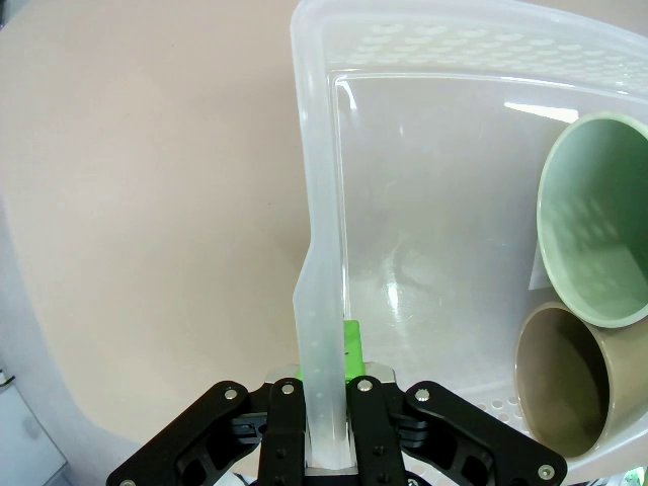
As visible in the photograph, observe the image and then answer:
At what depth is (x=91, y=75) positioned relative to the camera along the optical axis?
0.847 ft

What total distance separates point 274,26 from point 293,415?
22.8 cm

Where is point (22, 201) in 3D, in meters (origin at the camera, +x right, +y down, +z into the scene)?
(-0.365, -0.056, 0.335)

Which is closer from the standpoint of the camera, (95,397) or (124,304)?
(124,304)

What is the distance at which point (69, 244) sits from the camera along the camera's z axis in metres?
0.329

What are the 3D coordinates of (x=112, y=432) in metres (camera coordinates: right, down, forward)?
(-0.316, 0.277, 0.437)

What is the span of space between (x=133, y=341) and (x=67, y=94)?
0.263 m

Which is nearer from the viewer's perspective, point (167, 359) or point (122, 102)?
point (122, 102)

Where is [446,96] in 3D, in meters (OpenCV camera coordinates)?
(0.070, -0.087, 0.190)

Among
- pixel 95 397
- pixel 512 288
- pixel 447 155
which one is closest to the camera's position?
pixel 447 155

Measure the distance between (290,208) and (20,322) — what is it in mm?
504

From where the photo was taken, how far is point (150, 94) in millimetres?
251

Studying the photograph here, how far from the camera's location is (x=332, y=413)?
0.355ft

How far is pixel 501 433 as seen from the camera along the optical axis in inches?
3.26

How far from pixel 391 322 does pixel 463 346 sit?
2.27 inches

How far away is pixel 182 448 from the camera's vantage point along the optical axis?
82 mm

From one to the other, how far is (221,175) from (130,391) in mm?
304

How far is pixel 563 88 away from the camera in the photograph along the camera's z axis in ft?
0.577

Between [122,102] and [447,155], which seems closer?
[447,155]

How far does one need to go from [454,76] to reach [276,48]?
11.6cm

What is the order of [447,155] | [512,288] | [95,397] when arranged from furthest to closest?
[95,397]
[512,288]
[447,155]

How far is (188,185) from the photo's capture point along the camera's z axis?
0.267 metres

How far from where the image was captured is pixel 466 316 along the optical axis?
0.778ft
